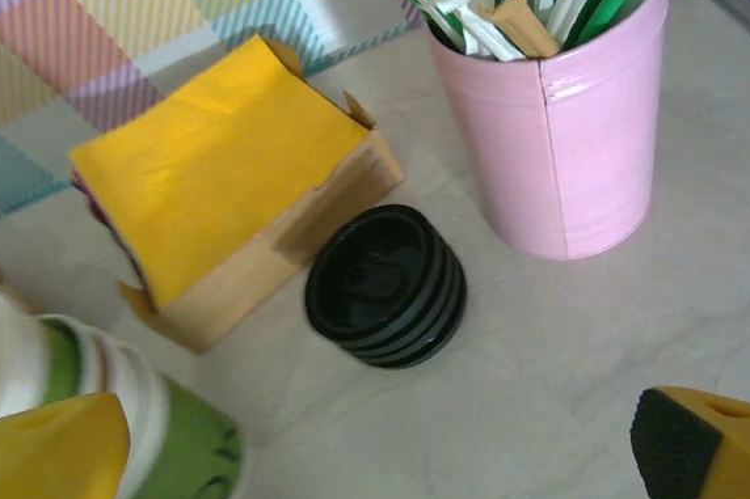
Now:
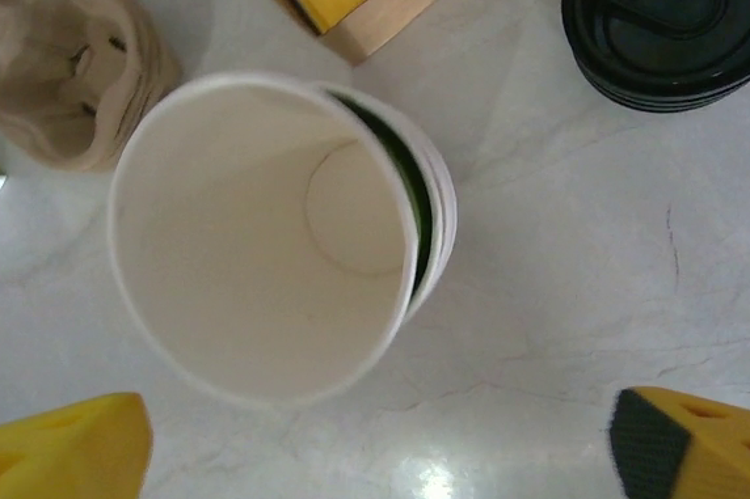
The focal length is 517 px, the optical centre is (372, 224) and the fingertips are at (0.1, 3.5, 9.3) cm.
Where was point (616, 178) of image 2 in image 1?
[382, 434]
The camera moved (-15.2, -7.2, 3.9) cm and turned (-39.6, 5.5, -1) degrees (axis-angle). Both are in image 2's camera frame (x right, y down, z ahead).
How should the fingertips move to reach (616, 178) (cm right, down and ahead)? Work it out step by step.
Match in image 1: (382, 434)
Lens distortion: small
With the camera's turn undone = (382, 434) rotated by (39.6, -5.5, 1) degrees = (330, 61)
Shift in x = 330 - 616 = -286 px
Pixels from centre = 330 - 372 = -42 px
Depth = (focal length * move right - pixels from centre * move ahead) / shift = (517 * (-15.2) - (-42) * 3.9) / (-286) = (-7858.4 - (-163.8)) / (-286) = -7694.6 / (-286) = 26.9 cm
Right of the camera = (x - centre x) * depth / focal length = (616 - 372) * 26.9 / 517 = 12.7 cm
Down from the camera = (y - centre y) * depth / focal length = (178 - 224) * 26.9 / 517 = -2.4 cm
From the fingertips = (right, down, depth) - fingertips = (12.7, -2.4, 26.9) - (0.1, 3.5, 9.3) = (12.6, -5.9, 17.6) cm
Between the fingers? no
